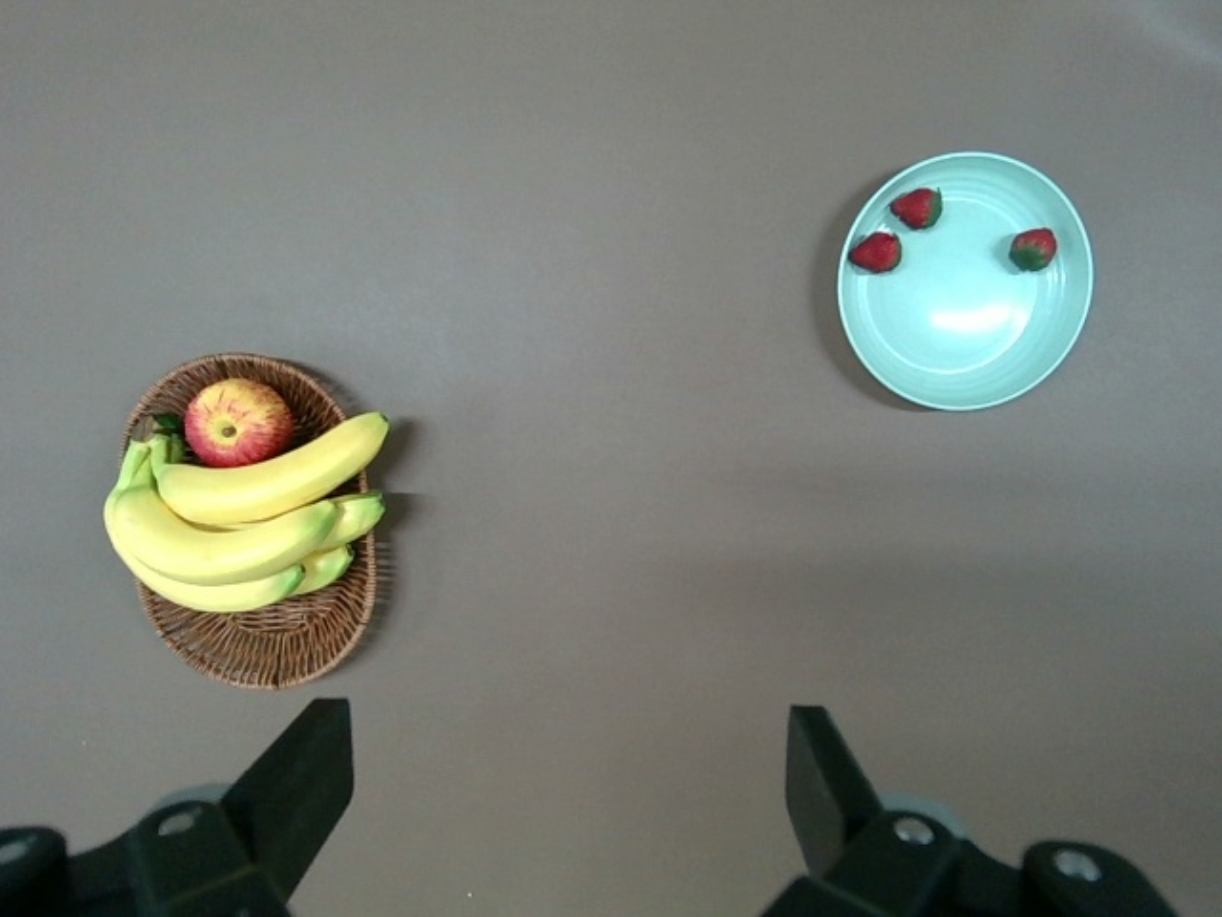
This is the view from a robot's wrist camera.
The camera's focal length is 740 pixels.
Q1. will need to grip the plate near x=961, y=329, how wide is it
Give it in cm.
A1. 19.7 cm, roughly.

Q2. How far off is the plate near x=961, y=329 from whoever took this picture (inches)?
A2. Approximately 23.6 in.

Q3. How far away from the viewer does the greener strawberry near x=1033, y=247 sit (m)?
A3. The depth is 0.565 m.

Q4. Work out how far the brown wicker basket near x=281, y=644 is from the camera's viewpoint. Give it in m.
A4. Estimated at 0.628 m.

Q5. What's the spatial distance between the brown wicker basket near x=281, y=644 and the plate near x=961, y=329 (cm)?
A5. Close to 62.5 cm.

